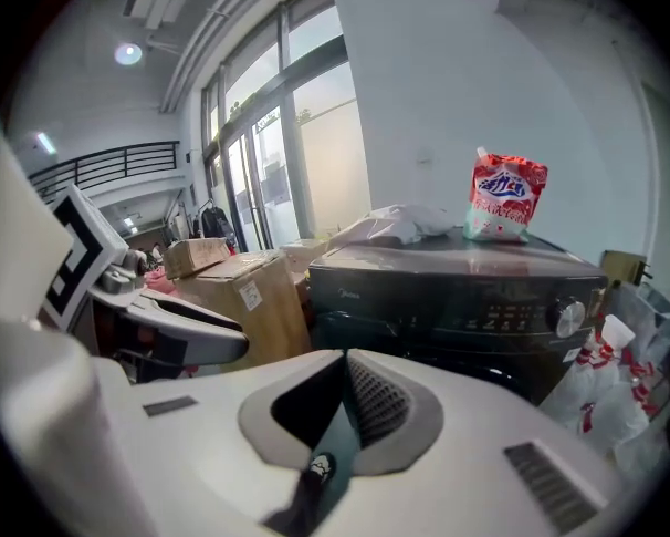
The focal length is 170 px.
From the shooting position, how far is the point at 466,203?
0.78 m

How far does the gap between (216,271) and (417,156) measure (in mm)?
1229

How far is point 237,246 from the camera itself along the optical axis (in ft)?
8.79

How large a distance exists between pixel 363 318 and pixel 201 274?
692 millimetres

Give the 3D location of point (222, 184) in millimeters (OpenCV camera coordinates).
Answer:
(-2106, -1547, 2607)

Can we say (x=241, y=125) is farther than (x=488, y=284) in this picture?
Yes

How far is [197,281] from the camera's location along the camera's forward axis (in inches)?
22.48

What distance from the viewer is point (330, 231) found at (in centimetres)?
176.8

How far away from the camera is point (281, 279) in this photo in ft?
2.52

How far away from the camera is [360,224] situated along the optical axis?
0.45 metres

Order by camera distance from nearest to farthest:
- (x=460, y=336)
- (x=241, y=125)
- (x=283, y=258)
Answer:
(x=460, y=336) < (x=283, y=258) < (x=241, y=125)

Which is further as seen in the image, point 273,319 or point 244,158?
point 244,158

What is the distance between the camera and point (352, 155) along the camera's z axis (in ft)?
4.37

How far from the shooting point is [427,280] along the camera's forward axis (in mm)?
225

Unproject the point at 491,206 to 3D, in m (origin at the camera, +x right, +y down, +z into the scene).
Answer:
(0.377, -0.151, 0.293)

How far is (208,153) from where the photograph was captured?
8.224 feet

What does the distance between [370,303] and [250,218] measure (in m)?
2.66

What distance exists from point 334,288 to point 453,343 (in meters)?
0.23

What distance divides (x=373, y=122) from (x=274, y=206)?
5.213ft

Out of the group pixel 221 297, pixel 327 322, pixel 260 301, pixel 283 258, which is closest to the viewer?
pixel 327 322

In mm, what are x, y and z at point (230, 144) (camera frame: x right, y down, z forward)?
(-1754, -2024, 2136)

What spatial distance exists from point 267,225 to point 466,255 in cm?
240.7

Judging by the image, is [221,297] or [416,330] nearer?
[416,330]
